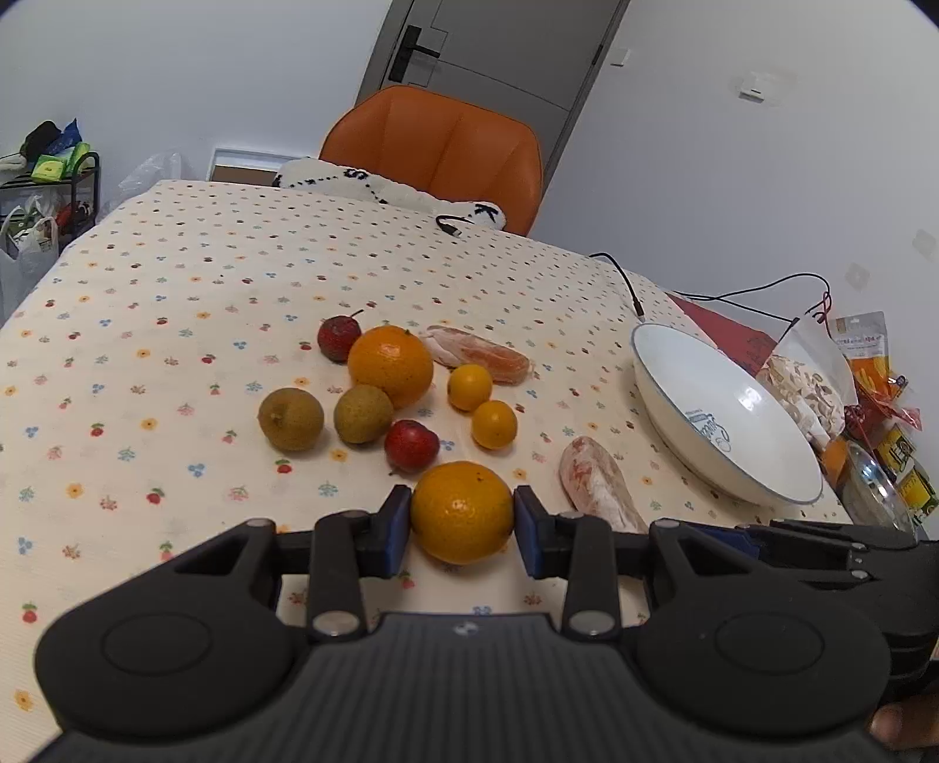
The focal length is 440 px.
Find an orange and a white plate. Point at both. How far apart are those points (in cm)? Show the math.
Orange: at (461, 504), depth: about 13.4 cm
White plate: at (728, 430), depth: about 33.1 cm
Gap across the image: about 23.1 cm
Depth gap = 33.1 - 13.4 = 19.7 cm
Straight-line distance = sqrt(gap across the image^2 + depth gap^2) = sqrt(23.1^2 + 19.7^2) = 30.4 cm
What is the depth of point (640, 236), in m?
1.27
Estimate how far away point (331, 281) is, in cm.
29.7
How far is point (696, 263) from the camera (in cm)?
107.3
